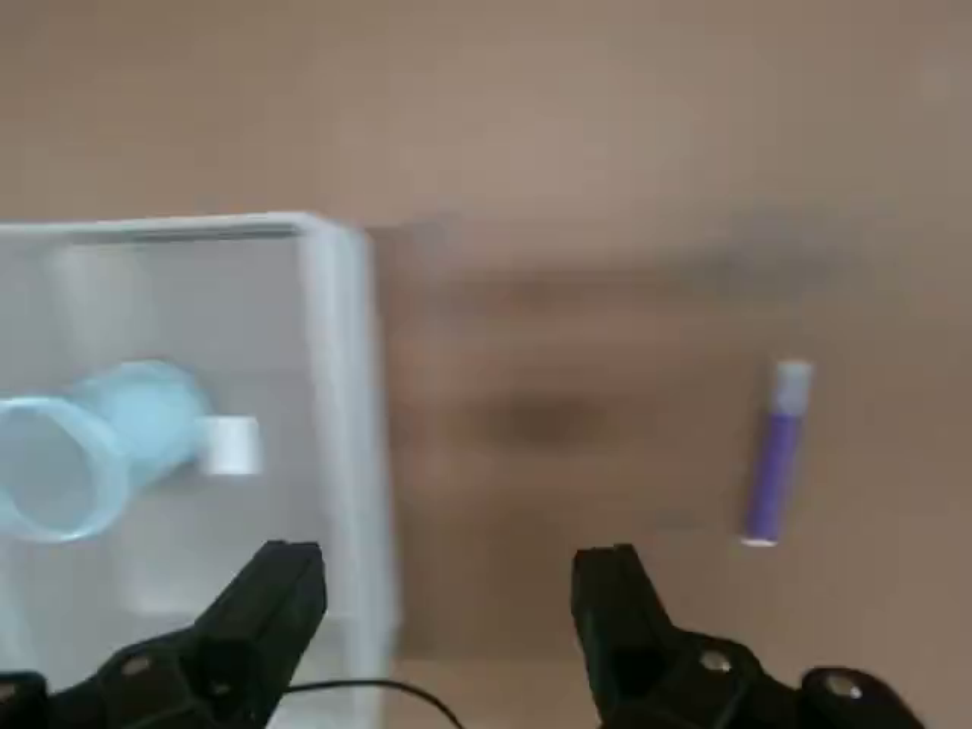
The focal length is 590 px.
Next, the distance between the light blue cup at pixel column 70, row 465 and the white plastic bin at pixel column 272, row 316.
They're about 17 centimeters apart.
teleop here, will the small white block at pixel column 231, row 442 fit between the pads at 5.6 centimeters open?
yes
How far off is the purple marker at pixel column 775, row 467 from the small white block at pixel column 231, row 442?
Estimated: 38 centimeters.
